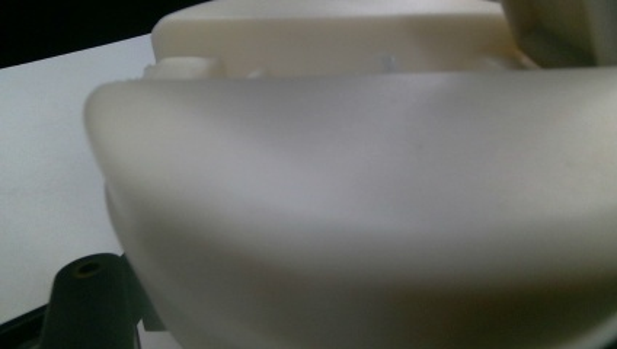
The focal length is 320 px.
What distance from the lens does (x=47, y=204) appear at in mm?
174

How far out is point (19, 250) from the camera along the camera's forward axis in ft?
0.496

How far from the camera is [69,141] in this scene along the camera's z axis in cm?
21.8

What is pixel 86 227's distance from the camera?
163 millimetres

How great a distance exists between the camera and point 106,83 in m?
0.280

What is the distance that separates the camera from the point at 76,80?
29.1 cm

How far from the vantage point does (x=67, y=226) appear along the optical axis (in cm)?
16.3

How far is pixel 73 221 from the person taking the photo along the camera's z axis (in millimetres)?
165

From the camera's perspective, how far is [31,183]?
18.6cm
